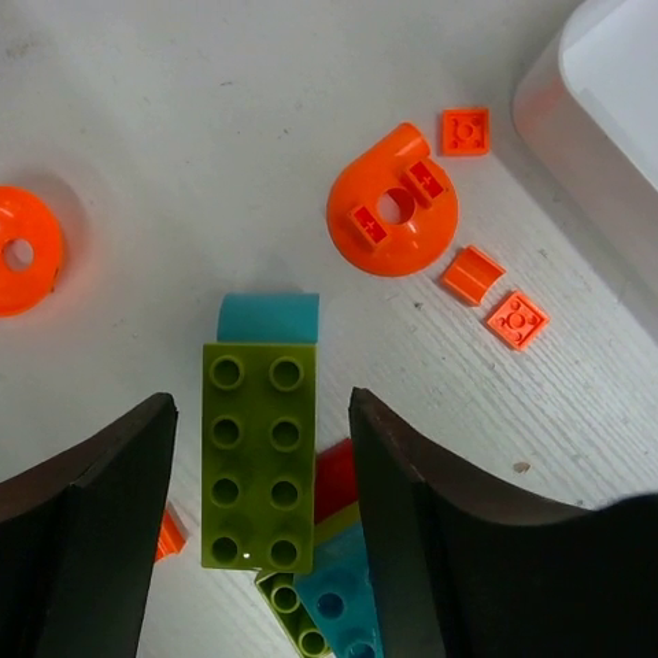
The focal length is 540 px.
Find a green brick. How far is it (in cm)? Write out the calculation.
Pixel: (258, 387)
Endpoints: (256, 567), (260, 344)
Apparent size = √((260 − 256)² + (567 − 344)²) = 223 px
Real size ≈ 6.1 cm
Depth = focal length × real size ÷ apparent size = 540 × 6.1 ÷ 223 = 14.8 cm
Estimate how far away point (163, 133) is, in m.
0.206
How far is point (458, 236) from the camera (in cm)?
19.7
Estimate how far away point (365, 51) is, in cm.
19.9
